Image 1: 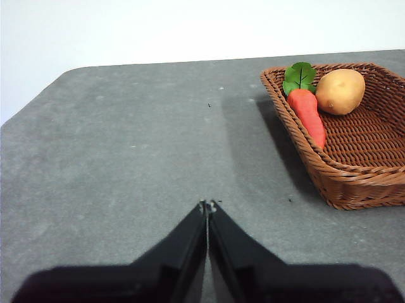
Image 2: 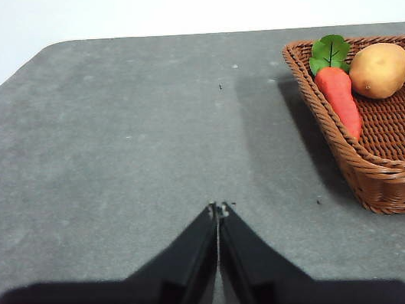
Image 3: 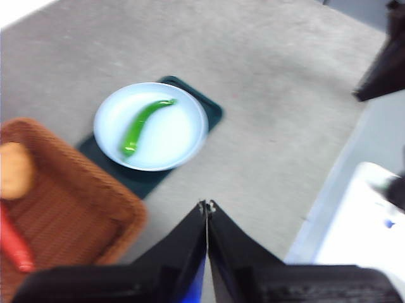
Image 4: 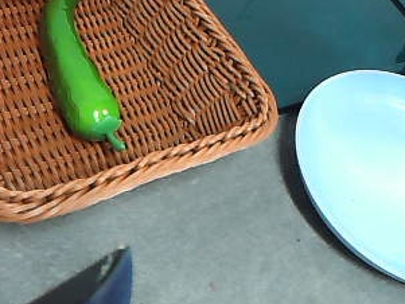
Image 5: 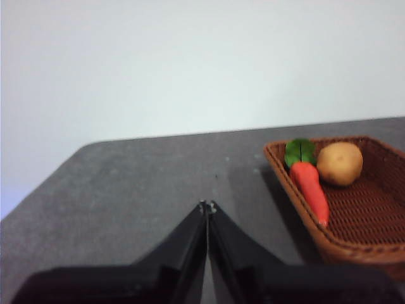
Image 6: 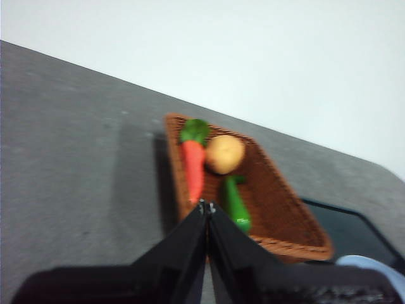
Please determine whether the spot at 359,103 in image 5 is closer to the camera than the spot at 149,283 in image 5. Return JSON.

{"result": false}

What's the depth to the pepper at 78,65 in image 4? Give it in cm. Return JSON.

{"result_cm": 40.0}

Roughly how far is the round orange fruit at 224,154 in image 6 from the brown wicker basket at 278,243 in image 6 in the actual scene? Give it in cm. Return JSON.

{"result_cm": 18.4}

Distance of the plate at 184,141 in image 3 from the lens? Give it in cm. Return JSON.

{"result_cm": 55.8}

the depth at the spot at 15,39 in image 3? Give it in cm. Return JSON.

{"result_cm": 66.1}

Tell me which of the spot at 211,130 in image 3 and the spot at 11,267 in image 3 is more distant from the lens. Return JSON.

{"result": "spot at 211,130 in image 3"}

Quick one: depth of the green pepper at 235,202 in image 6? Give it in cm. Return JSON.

{"result_cm": 37.9}

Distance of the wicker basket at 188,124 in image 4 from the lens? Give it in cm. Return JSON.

{"result_cm": 43.5}

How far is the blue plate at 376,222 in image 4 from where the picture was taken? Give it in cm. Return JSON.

{"result_cm": 43.7}

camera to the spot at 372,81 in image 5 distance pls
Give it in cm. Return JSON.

{"result_cm": 76.1}

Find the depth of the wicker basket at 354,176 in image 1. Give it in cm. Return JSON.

{"result_cm": 23.0}

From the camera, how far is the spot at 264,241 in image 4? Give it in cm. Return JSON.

{"result_cm": 40.9}

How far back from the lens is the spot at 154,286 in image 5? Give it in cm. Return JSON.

{"result_cm": 5.3}

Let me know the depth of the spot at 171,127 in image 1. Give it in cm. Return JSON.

{"result_cm": 43.8}

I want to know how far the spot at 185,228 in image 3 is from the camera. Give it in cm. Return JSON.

{"result_cm": 10.1}

